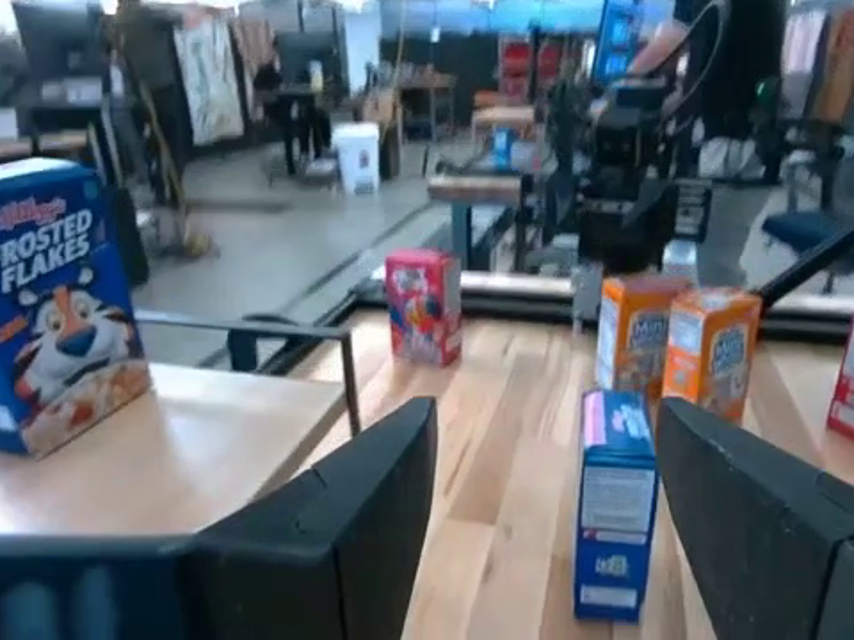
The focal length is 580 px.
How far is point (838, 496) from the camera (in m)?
0.068
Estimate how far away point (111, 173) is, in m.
3.495
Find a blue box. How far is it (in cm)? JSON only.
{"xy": [614, 507], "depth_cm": 31.6}
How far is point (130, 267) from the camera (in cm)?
341.0
